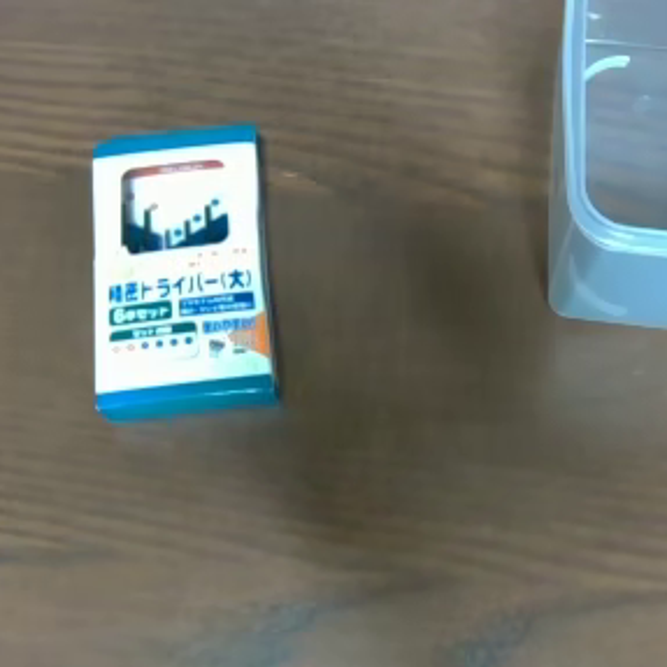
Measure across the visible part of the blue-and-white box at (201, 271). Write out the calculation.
Real size ≈ 7.6 cm
Endpoints: (95, 280), (264, 266)
Size in pixels = sqrt((264 - 95)^2 + (280 - 266)^2) = 170 px
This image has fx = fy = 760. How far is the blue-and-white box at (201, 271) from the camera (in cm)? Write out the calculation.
Depth = focal length * real size / size in pixels = 760 * 7.6 / 170 = 34.0 cm
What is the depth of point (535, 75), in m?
0.39
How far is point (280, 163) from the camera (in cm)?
37.6
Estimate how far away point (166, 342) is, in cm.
32.6
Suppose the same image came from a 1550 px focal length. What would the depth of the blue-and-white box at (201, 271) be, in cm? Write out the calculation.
Depth = focal length * real size / size in pixels = 1550 * 7.6 / 170 = 69.3 cm
